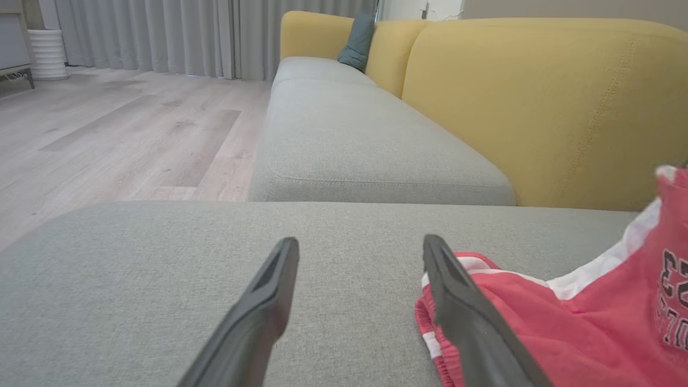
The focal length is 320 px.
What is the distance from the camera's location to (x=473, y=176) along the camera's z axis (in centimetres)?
66.0

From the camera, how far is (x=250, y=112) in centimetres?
229.2

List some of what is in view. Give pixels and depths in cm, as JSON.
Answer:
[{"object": "yellow backrest", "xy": [559, 101], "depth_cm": 63.3}]

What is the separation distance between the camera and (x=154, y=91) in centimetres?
255.4

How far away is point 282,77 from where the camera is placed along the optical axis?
1.634m

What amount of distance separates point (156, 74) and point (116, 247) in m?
3.507

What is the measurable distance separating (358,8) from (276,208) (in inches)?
139.98

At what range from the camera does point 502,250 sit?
339 millimetres

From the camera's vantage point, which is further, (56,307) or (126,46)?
(126,46)

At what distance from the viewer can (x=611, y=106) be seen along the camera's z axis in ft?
1.807

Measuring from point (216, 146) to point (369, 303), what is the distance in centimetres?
154.2

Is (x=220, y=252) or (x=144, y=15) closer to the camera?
(x=220, y=252)

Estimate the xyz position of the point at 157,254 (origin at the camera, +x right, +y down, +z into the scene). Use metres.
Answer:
(-0.175, 0.057, 0.299)

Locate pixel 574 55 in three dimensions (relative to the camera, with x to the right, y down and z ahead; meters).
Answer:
(0.457, -0.276, 0.613)

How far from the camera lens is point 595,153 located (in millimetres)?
585

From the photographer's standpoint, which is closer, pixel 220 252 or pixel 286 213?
pixel 220 252

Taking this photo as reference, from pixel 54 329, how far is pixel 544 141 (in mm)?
803

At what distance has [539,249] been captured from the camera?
34.7cm
